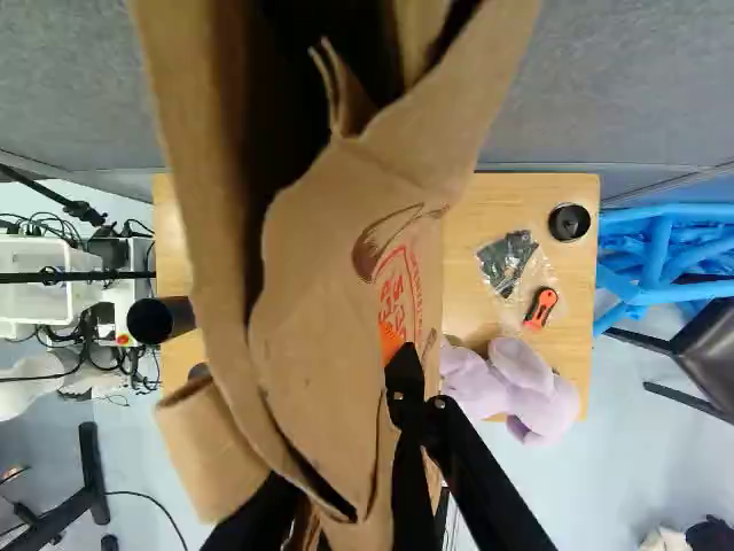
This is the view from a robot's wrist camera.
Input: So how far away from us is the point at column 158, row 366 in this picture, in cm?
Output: 98.1 cm.
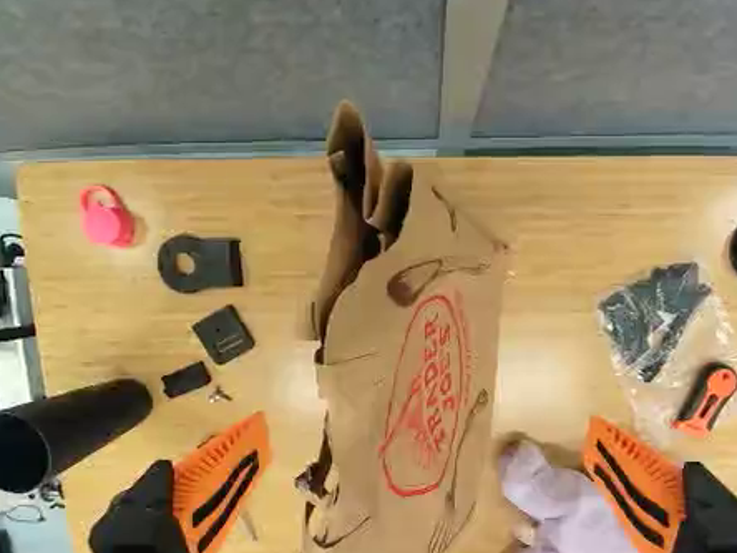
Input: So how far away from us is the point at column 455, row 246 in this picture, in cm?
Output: 28.3 cm.
